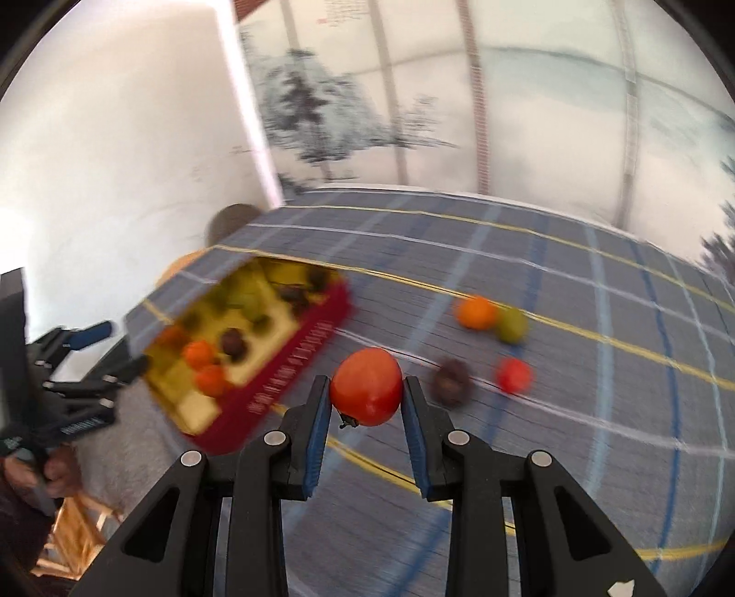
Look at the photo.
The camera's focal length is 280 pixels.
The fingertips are 10.0 cm off the tabletop.
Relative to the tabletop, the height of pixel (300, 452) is 14.7 cm.
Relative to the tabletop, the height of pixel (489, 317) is 1.9 cm.
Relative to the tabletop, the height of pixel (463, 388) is 1.9 cm.
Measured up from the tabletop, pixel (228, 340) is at 2.0 cm.
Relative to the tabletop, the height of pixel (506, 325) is 2.3 cm.
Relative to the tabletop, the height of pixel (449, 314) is 0.0 cm.
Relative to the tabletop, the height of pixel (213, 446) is 2.5 cm.
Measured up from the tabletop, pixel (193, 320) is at 3.0 cm.
